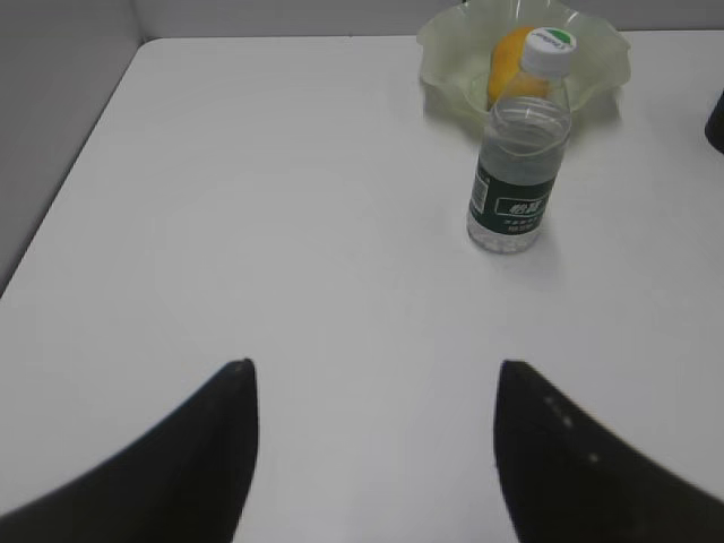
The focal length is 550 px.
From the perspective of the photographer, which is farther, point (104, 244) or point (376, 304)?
point (104, 244)

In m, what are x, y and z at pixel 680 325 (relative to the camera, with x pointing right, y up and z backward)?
(0.226, -0.053, -0.399)

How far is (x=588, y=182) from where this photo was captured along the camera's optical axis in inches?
19.78

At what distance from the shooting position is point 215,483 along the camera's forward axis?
0.093 m

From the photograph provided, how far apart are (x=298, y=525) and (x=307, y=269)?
188 mm

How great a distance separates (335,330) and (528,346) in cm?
13.7

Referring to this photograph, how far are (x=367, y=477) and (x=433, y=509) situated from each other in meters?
0.042

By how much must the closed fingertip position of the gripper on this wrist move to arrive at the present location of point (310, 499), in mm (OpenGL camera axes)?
(-33, -109, -206)

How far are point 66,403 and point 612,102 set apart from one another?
564 millimetres

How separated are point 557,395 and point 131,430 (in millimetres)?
326

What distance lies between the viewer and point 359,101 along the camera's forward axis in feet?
1.953

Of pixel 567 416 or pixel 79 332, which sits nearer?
pixel 567 416

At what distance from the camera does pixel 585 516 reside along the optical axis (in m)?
0.075

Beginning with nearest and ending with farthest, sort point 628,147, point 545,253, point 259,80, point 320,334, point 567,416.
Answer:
point 567,416 < point 320,334 < point 545,253 < point 628,147 < point 259,80

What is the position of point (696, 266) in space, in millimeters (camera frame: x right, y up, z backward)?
(259, -12, -435)

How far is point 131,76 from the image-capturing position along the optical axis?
0.638 meters

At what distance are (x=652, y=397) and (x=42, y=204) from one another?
1.649 ft

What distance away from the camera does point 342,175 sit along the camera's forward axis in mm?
516

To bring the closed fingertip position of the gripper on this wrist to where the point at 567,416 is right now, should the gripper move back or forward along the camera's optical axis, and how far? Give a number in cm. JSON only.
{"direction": "back", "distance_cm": 2.8}

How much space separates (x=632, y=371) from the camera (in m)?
0.376

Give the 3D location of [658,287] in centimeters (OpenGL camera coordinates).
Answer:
(22.3, -2.8, -42.2)

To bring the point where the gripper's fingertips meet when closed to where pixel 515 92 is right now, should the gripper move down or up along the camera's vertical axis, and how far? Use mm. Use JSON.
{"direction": "up", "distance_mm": 140}

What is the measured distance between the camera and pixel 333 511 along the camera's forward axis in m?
0.322

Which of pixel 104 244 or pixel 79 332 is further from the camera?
pixel 104 244

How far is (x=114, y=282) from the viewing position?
0.438m

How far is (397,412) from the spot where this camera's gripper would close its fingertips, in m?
0.251

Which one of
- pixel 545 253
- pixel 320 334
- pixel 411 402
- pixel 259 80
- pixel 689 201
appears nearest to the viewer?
pixel 411 402
